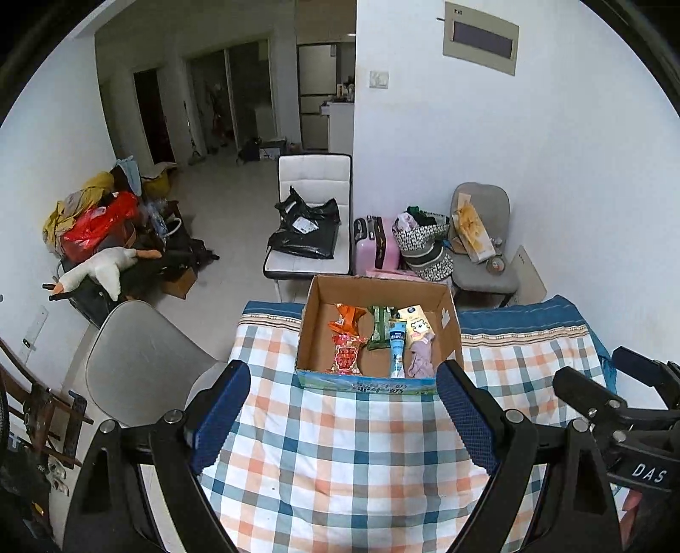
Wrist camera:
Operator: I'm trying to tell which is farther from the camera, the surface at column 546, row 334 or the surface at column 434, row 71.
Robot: The surface at column 434, row 71.
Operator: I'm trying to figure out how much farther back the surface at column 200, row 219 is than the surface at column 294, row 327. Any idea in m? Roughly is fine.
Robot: Approx. 1.6m.
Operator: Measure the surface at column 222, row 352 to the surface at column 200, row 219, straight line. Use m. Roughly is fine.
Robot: Approx. 1.5m.
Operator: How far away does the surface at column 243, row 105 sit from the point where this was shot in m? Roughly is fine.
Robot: Approx. 2.9m.
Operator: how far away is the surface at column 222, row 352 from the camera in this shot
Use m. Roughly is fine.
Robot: Approx. 1.4m.
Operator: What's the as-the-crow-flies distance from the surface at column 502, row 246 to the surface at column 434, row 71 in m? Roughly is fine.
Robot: Approx. 1.0m.
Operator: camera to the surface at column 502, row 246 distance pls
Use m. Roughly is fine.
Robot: Approx. 1.3m.
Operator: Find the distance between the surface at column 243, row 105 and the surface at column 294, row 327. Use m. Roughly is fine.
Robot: Approx. 3.6m.
